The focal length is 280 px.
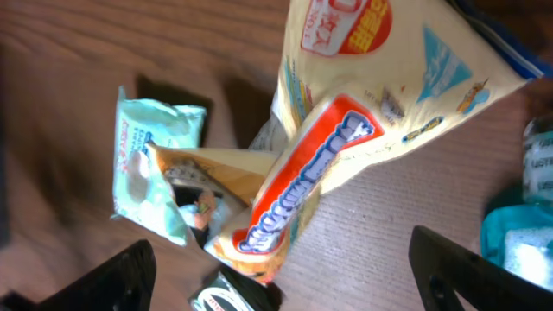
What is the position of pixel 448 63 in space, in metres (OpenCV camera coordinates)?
(0.063, -0.033, 0.100)

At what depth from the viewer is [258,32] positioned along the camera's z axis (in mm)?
194

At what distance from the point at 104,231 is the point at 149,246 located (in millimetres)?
278

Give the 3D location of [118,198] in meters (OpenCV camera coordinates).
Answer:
(-0.137, 0.039, 0.246)

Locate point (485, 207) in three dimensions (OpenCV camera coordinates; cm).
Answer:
(13.0, 3.3, 17.1)

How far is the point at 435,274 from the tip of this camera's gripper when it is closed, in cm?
4.9

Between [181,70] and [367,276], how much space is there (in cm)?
21.7

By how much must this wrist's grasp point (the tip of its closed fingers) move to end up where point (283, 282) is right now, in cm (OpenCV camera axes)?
(0.9, 7.7, 14.9)

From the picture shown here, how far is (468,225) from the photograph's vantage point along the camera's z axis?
177 mm

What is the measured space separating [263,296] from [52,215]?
291 mm

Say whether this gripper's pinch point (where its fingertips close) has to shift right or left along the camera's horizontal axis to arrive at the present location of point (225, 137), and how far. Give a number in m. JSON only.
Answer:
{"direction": "left", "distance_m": 0.039}

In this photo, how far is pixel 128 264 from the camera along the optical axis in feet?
0.254

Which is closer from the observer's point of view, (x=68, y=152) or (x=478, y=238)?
(x=478, y=238)

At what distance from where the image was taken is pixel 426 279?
82 mm

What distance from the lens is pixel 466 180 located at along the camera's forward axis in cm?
17.1

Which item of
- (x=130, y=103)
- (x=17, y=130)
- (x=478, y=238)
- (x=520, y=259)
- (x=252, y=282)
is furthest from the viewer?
(x=17, y=130)

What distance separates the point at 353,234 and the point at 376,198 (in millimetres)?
34

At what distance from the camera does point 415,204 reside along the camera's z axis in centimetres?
18.6

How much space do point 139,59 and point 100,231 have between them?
208 mm

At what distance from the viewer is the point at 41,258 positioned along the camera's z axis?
0.386 meters

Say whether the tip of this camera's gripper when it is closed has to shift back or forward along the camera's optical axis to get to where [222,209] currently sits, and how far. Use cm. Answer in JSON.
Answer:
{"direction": "forward", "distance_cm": 5.0}

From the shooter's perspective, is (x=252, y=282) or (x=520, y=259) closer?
(x=520, y=259)

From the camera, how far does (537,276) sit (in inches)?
5.52

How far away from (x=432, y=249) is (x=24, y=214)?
0.480 m

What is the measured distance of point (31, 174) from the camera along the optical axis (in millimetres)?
339

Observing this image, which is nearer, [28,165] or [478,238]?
[478,238]

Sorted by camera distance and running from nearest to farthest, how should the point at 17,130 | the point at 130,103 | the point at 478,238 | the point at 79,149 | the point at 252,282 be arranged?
the point at 478,238 → the point at 130,103 → the point at 252,282 → the point at 79,149 → the point at 17,130
